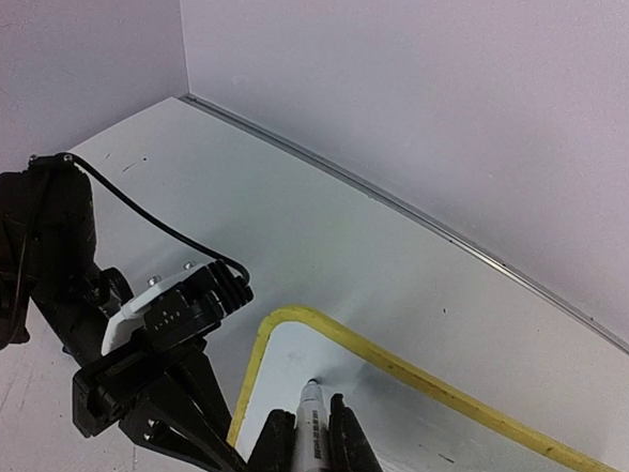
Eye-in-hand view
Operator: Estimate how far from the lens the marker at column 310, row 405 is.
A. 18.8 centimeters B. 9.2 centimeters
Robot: B
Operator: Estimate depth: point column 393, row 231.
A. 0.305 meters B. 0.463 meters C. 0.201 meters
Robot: B
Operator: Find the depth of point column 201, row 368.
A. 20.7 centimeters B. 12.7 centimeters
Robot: A
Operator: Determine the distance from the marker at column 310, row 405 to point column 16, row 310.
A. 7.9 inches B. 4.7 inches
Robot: A
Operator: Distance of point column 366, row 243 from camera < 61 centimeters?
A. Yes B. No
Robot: A
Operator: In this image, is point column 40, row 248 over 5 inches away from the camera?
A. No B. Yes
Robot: B
